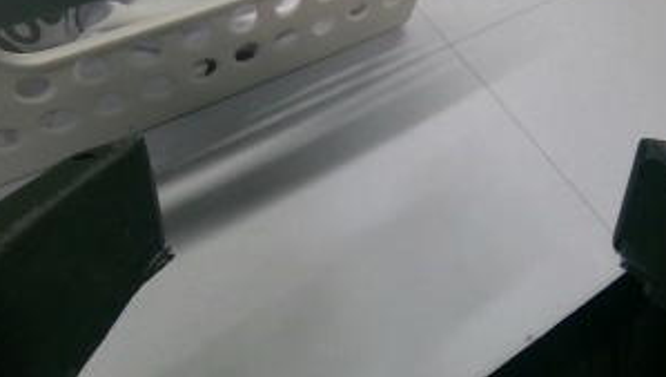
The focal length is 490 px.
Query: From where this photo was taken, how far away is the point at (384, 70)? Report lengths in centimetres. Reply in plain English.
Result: The depth of the point at (384, 70) is 19.0 centimetres.
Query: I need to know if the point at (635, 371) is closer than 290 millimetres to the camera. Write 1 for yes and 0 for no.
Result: 1
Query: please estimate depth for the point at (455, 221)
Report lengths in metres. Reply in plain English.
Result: From the viewpoint of this photo, the point at (455, 221) is 0.162 metres away.
